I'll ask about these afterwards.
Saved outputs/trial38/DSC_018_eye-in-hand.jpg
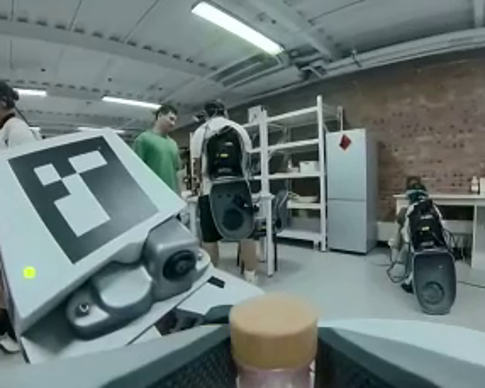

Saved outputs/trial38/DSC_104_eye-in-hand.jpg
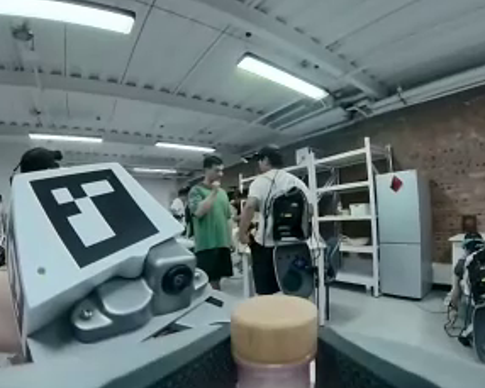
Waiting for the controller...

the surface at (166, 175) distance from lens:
20.0 feet
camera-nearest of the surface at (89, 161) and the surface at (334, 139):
the surface at (334, 139)
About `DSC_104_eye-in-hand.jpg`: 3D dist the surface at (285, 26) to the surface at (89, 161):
17.7 feet
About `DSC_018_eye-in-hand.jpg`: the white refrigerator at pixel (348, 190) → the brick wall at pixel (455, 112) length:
5.3 feet
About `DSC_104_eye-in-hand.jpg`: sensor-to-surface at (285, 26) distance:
7.0 feet
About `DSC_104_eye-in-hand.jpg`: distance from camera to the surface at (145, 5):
6.1 feet
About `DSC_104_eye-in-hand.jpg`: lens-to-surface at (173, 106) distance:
11.6 feet
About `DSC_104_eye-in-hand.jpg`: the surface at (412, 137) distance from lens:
9.5 feet
